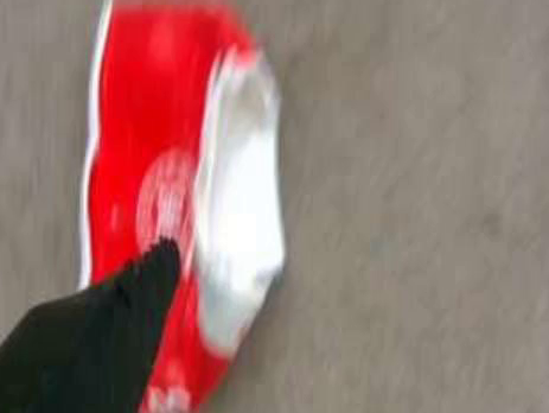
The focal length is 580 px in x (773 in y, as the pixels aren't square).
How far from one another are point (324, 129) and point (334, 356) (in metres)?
0.09

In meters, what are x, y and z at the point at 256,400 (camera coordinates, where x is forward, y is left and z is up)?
(0.285, 0.008, -0.072)

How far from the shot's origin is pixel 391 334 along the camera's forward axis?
280mm

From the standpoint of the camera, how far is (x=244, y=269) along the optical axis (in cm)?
26.5

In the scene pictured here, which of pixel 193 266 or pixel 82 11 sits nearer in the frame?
pixel 193 266

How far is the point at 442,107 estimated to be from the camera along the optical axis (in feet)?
0.97

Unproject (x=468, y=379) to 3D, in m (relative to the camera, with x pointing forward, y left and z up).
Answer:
(0.271, -0.096, -0.064)

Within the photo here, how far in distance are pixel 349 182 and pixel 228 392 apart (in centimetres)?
9.9

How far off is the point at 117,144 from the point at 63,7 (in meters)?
0.09

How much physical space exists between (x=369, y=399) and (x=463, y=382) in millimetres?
47

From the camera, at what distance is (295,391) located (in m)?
0.28

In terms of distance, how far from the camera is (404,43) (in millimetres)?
303

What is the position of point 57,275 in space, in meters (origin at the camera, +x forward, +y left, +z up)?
(0.310, 0.106, -0.027)

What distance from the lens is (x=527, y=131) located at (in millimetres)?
286

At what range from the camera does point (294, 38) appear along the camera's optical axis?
312 millimetres

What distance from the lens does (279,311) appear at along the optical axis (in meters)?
0.29

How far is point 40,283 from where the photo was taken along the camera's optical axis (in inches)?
12.21

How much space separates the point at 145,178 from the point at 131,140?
15 millimetres
